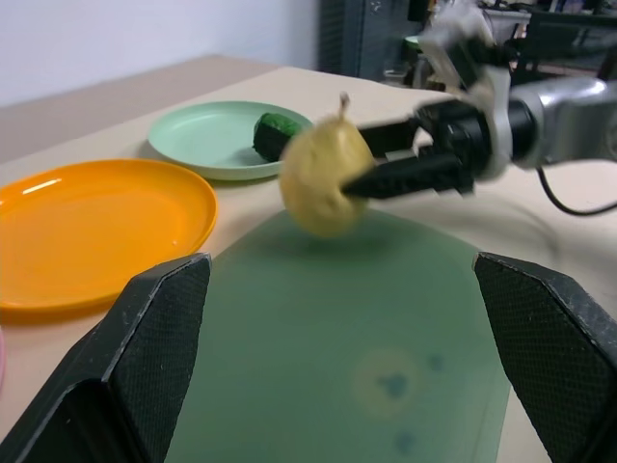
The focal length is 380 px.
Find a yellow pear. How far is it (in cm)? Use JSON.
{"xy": [329, 154], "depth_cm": 25.6}
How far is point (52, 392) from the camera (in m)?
0.054
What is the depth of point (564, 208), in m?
0.357
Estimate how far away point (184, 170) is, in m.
0.373
